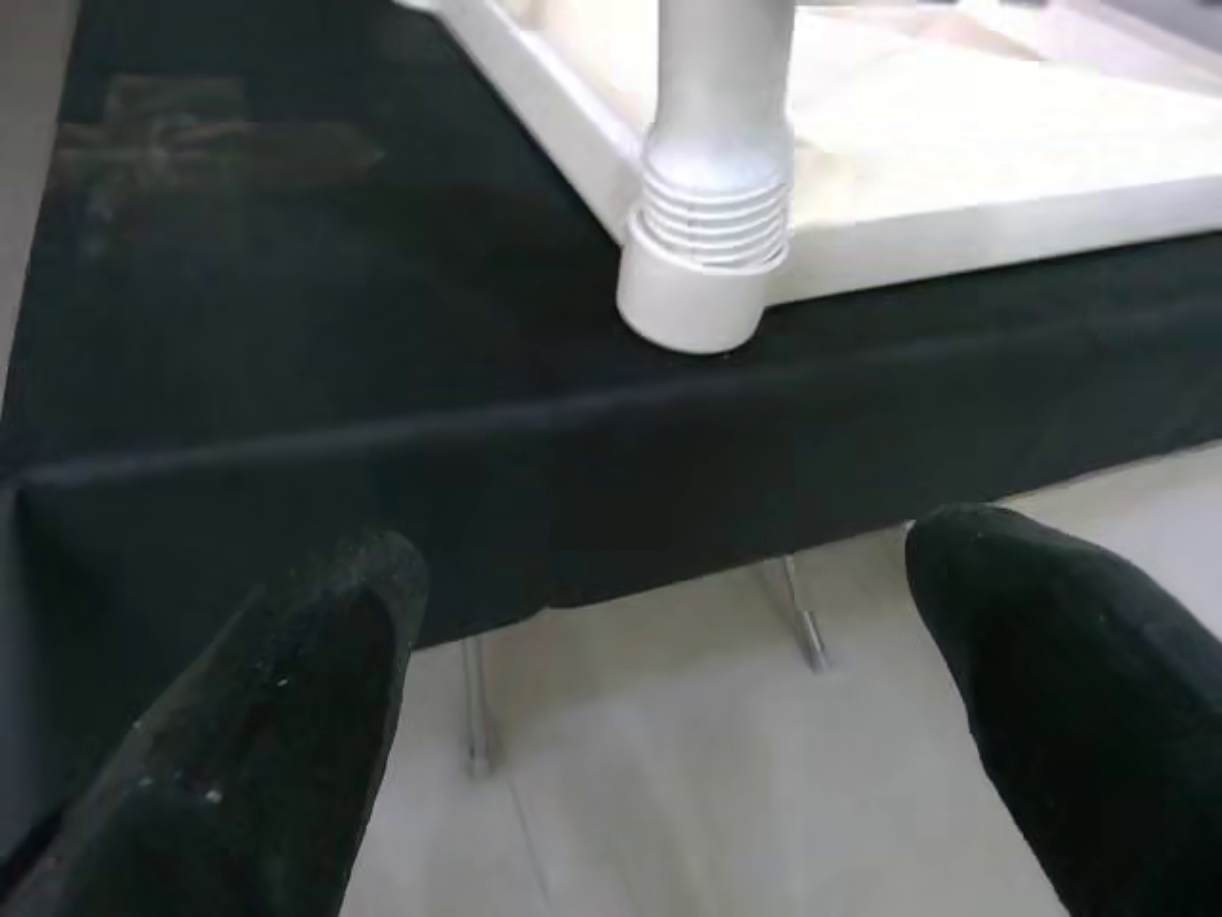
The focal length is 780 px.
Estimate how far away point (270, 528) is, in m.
0.222
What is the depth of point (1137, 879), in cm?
6.1
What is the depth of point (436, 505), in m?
0.239
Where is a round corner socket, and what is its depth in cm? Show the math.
Position in the image: (692, 306)
Opposite edges: (621, 272), (764, 307)
Apparent size = √((764 - 621)² + (307 - 272)²) = 147 px
True size ≈ 4.9 cm
Depth = focal length × true size / apparent size = 780 × 4.9 / 147 = 26.0 cm
